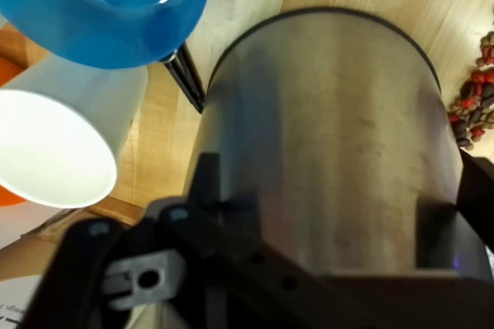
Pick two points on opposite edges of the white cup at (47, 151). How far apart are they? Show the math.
Real span ~ 8.2 cm
Endpoints: (41, 203), (59, 57)
Apparent span = sqrt((59 - 41)**2 + (203 - 57)**2) = 147 px
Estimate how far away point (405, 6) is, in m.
0.24
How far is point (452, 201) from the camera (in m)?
0.15
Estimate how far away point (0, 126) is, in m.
0.21
